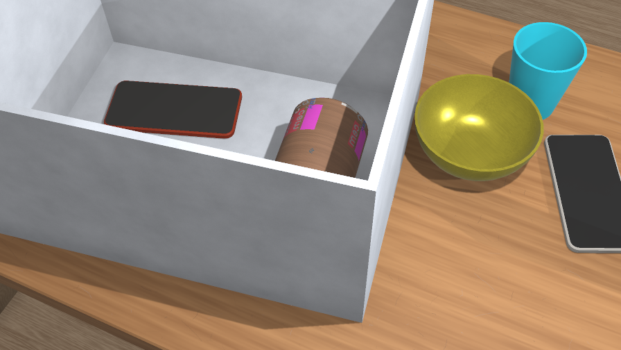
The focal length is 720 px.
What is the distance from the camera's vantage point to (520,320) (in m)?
0.69

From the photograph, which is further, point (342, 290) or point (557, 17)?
point (557, 17)

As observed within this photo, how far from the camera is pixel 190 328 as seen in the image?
68.5cm

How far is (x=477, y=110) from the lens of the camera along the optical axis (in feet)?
2.70

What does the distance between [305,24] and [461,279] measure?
1.067 feet

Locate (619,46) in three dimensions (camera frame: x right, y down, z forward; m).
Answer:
(0.933, -0.388, 2.166)

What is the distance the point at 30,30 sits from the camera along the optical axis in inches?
28.97

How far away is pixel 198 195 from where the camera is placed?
58.0 centimetres

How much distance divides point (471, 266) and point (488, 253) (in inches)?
0.97

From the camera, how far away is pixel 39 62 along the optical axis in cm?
76.4

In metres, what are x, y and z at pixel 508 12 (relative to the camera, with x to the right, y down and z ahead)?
(0.624, -0.513, 2.262)

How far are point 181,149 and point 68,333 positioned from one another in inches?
49.51

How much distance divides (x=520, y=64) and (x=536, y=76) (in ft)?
0.07

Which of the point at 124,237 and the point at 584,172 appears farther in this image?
the point at 584,172

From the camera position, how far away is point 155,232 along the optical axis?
654mm

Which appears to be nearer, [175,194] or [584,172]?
[175,194]

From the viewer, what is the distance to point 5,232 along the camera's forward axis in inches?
29.42

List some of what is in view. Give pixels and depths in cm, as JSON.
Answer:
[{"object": "phone", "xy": [586, 191], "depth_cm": 76.3}, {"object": "bowl", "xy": [477, 126], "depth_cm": 82.1}, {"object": "cup", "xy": [547, 55], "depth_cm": 82.3}]
